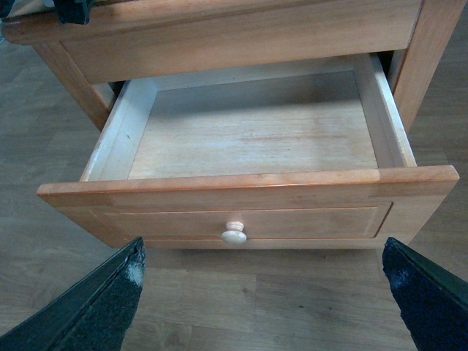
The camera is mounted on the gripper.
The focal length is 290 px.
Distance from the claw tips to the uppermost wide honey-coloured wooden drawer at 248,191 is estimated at 14.1cm.
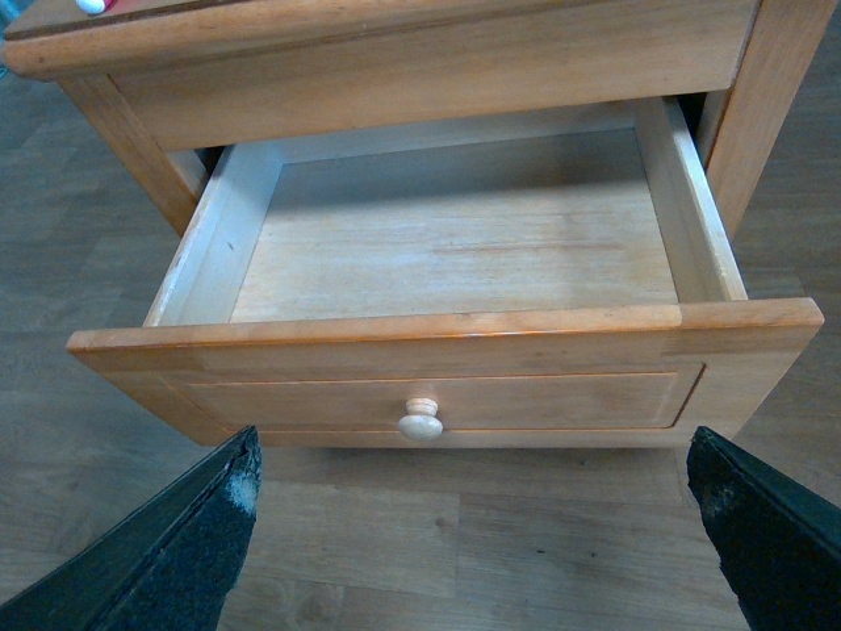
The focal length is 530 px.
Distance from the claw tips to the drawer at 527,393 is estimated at 18.2cm.
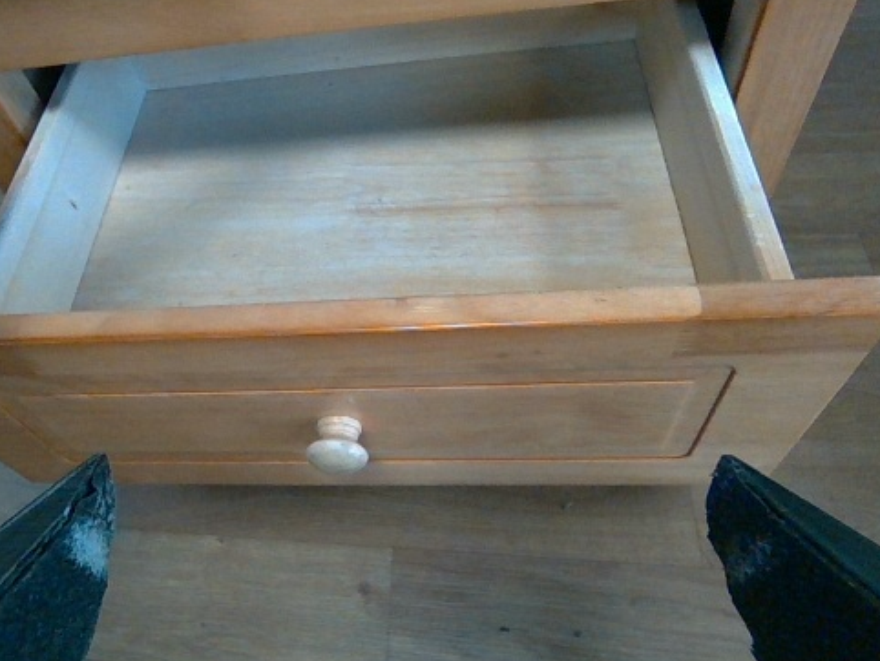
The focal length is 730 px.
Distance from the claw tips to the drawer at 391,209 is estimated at 31.9cm.
